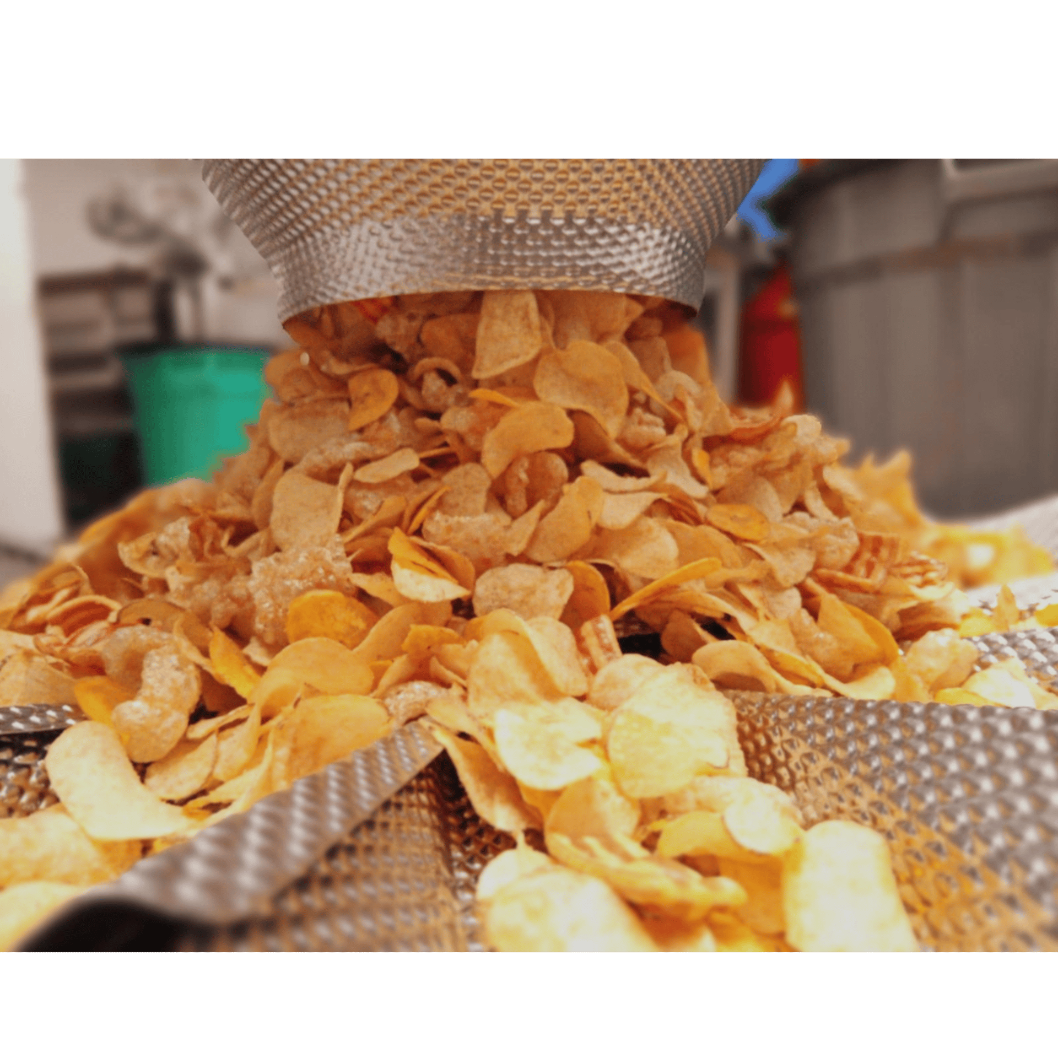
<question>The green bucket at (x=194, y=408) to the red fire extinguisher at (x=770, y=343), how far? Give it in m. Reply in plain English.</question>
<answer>Best guess: 1.4 metres.</answer>
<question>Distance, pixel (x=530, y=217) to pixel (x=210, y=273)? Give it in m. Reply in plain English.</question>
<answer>approx 0.9 metres</answer>
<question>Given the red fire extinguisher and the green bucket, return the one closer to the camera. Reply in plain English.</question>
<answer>The green bucket is closer.</answer>
